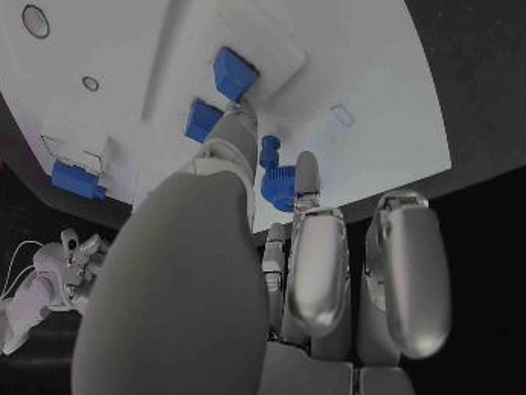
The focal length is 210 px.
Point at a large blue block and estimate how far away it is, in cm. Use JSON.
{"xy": [232, 75], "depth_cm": 8.5}
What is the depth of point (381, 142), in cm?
13.0
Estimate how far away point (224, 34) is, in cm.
8.1
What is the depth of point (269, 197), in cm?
20.7
